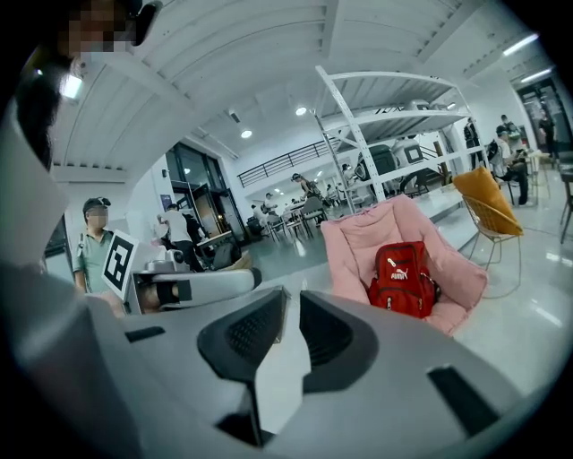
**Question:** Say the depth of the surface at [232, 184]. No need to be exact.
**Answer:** ~19 ft.

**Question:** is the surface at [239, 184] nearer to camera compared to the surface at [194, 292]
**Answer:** No.

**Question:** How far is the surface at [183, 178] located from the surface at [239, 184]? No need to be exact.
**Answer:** ~9 ft.

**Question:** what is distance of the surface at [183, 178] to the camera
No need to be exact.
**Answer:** ~12 ft.

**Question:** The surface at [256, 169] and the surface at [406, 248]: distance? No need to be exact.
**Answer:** ~22 ft.

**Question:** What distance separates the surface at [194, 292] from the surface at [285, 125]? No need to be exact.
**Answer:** ~24 ft.

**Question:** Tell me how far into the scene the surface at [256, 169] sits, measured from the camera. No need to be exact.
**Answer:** ~20 ft.

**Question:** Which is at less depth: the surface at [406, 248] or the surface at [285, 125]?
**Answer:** The surface at [406, 248].

